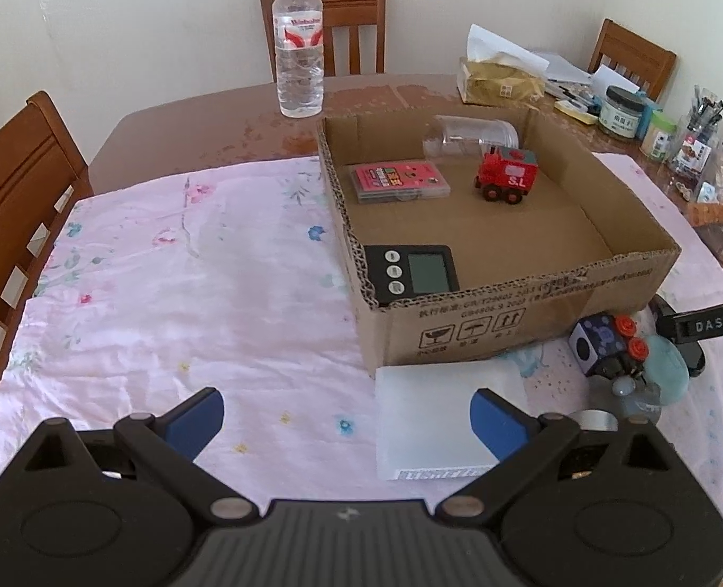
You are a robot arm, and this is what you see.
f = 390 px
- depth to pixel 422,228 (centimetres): 32.8
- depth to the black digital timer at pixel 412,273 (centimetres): 28.0
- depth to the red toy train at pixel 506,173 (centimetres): 33.1
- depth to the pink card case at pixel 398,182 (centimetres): 35.3
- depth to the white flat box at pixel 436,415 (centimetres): 19.6
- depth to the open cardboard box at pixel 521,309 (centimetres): 22.2
